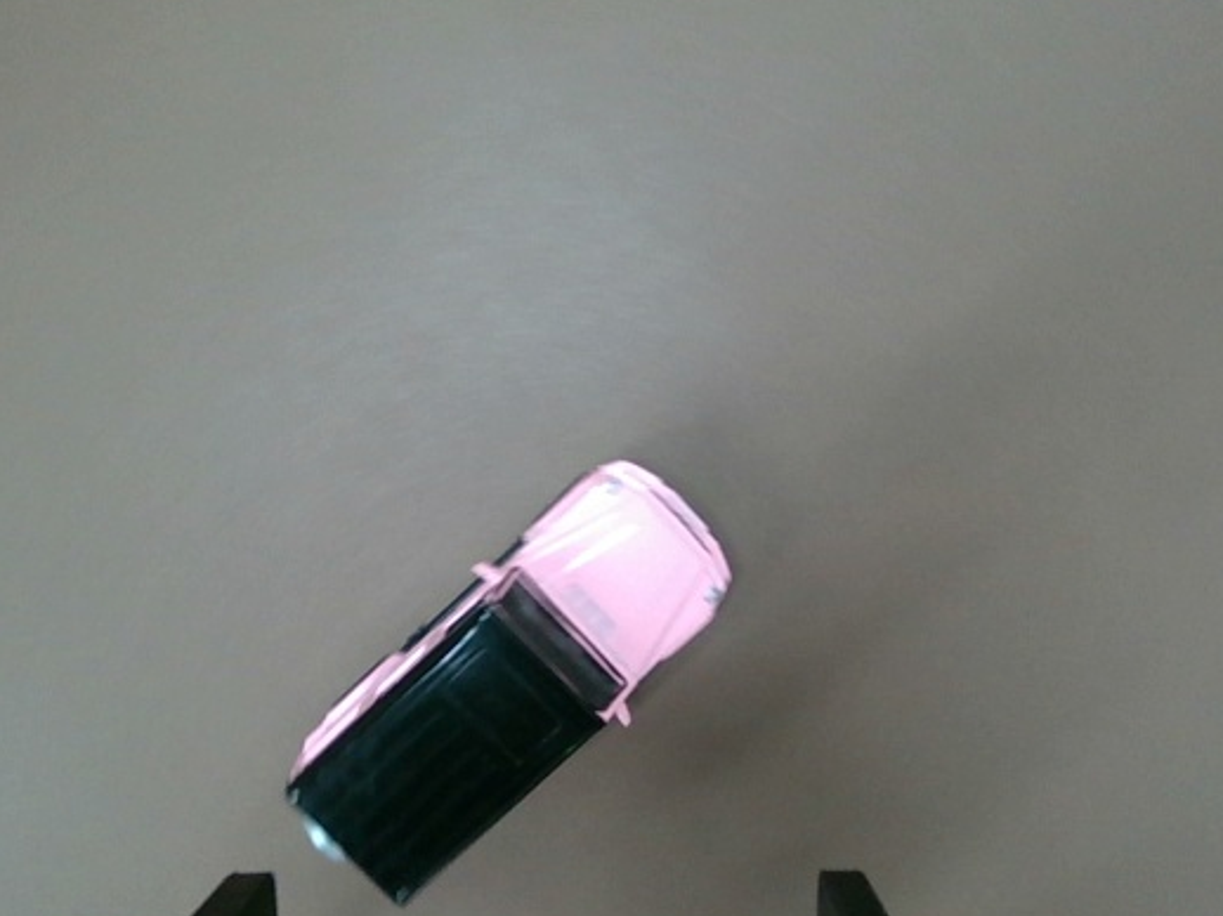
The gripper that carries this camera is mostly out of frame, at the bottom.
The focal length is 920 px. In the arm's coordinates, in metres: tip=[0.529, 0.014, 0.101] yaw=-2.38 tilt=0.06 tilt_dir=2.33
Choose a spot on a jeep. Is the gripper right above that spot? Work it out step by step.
Jeep: at (518, 685)
Where the gripper would land: (565, 757)
Offset right in the image: about -0.010 m
Offset up in the image: about 0.018 m
Image right, in the arm's axes = (cos(yaw), sin(yaw)) = (cos(-2.38), sin(-2.38)) = (-0.724, -0.690)
Image up, in the arm's axes = (-sin(yaw), cos(yaw)) = (0.690, -0.724)
Move = offset right * image right + offset up * image up = -0.010 * (-0.724, -0.690) + 0.018 * (0.690, -0.724) = (0.020, -0.006) m
Target = tip + move = (0.529, 0.014) + (0.020, -0.006) = (0.549, 0.008) m
Length of the move = sqrt(0.020^2 + (-0.006)^2) = 0.021 m
Lined up (within 0.02 m)? 0.021 >= 0.02, so no
